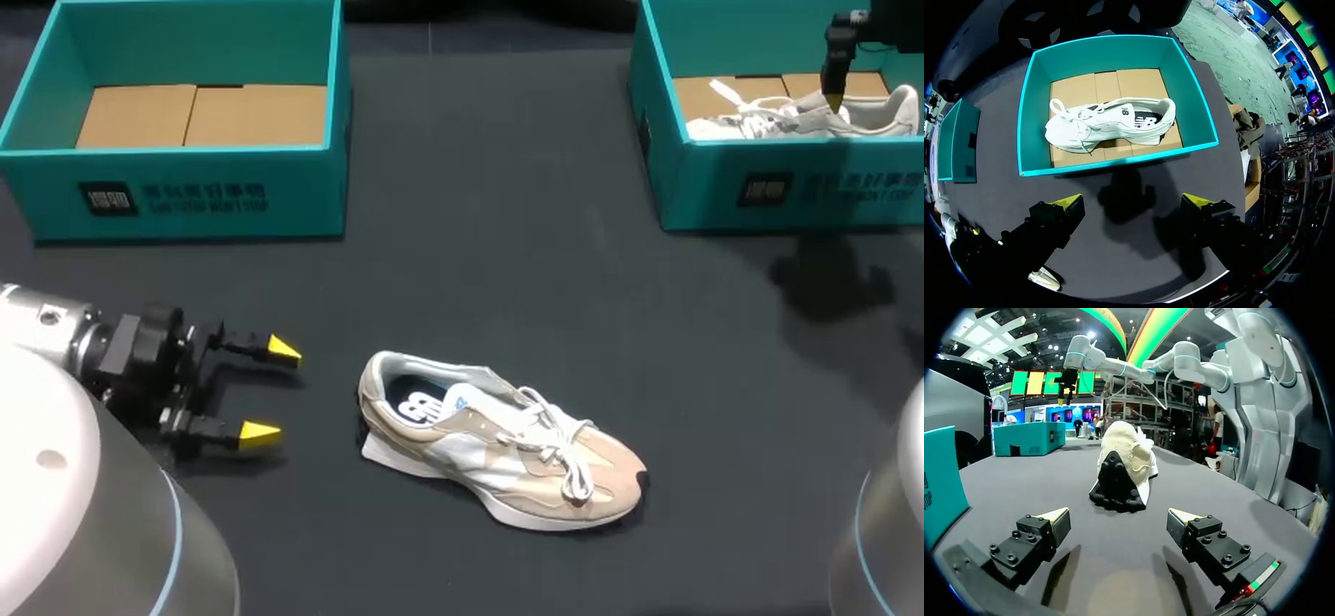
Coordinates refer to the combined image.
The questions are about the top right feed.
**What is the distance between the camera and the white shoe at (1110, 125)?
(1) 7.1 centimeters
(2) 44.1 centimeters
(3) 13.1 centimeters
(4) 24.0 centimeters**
4

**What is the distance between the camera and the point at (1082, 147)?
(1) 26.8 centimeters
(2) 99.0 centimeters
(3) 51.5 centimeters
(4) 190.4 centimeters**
1

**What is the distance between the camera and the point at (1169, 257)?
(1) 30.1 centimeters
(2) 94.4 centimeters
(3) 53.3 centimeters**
1

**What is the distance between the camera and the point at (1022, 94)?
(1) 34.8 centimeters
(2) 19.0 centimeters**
2

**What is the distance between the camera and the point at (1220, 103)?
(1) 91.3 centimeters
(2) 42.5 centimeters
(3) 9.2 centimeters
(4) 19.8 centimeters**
2

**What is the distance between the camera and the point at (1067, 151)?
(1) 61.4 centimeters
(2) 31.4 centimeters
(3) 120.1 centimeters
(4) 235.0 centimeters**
2

